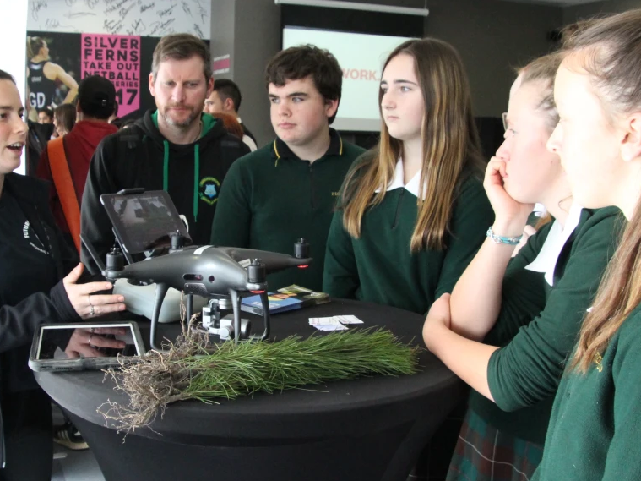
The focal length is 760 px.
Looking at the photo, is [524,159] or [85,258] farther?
[85,258]

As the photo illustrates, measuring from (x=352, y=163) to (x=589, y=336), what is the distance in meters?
1.41

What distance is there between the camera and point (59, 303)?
1.55m

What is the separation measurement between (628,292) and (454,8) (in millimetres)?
10787

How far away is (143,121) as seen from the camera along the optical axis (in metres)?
2.66

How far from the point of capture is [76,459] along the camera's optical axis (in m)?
3.18

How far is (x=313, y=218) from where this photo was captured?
7.87 ft

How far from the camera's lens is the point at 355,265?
6.68ft

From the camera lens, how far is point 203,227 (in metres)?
2.74

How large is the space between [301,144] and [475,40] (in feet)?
30.9

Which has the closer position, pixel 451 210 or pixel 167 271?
pixel 167 271

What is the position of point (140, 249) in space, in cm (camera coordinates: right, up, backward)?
(-35, -2, -148)

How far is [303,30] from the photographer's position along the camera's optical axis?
9.89 m

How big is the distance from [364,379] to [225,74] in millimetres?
8901

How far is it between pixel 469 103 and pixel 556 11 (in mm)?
10825

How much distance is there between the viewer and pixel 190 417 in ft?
3.68

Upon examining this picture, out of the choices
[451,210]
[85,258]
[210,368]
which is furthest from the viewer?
[85,258]

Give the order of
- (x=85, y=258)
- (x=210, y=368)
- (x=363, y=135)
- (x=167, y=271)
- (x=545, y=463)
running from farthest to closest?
(x=363, y=135)
(x=85, y=258)
(x=167, y=271)
(x=210, y=368)
(x=545, y=463)

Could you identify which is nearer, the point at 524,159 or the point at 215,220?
the point at 524,159

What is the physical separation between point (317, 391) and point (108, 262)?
0.49 meters

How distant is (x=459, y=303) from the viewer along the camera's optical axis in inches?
59.8

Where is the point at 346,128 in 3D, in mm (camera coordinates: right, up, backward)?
(352, 1534, -10534)

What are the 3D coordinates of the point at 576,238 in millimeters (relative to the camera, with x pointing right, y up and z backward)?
(402, 3, -1241)
